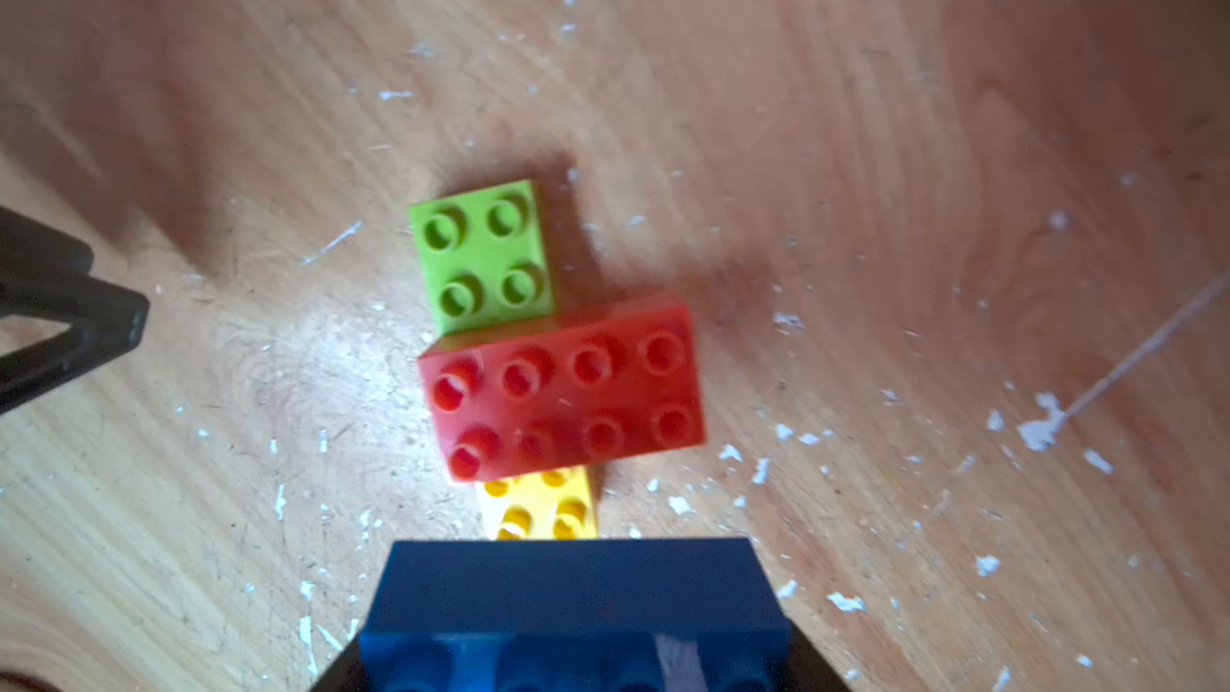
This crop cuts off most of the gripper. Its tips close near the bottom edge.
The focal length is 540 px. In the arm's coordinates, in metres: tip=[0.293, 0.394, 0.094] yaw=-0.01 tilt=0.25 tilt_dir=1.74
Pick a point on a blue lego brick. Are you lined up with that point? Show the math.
Blue lego brick: pixel (655, 637)
Spot straight below the gripper: (582, 652)
Offset right in the picture ≈ 0.011 m
Offset up in the picture ≈ 0.016 m
Picture right, in the arm's axes = (cos(yaw), sin(yaw)) = (cos(-0.01), sin(-0.01)) = (1.000, -0.010)
Picture up, in the arm's axes = (-sin(yaw), cos(yaw)) = (0.010, 1.000)
Move = offset right * picture right + offset up * picture up = 0.011 * (1.000, -0.010) + 0.016 * (0.010, 1.000) = (0.011, 0.016) m
Goal = tip + move = (0.293, 0.394) + (0.011, 0.016) = (0.304, 0.410) m
Length of the move = sqrt(0.011^2 + 0.016^2) = 0.019 m
Lined up (within 0.02 m)? 0.019 < 0.02, so yes
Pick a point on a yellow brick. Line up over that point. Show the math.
Yellow brick: pixel (543, 504)
Spot straight below the gripper: (582, 652)
Offset right in the picture ≈ -0.014 m
Offset up in the picture ≈ -0.004 m
Picture right, in the arm's axes = (cos(yaw), sin(yaw)) = (cos(-0.01), sin(-0.01)) = (1.000, -0.010)
Picture up, in the arm's axes = (-sin(yaw), cos(yaw)) = (0.010, 1.000)
Move = offset right * picture right + offset up * picture up = -0.014 * (1.000, -0.010) + (-0.004) * (0.010, 1.000) = (-0.014, -0.004) m
Goal = tip + move = (0.293, 0.394) + (-0.014, -0.004) = (0.279, 0.390) m
Length of the move = sqrt((-0.014)^2 + (-0.004)^2) = 0.015 m
Lined up before the move (within 0.02 m)? 0.015 < 0.02, so yes
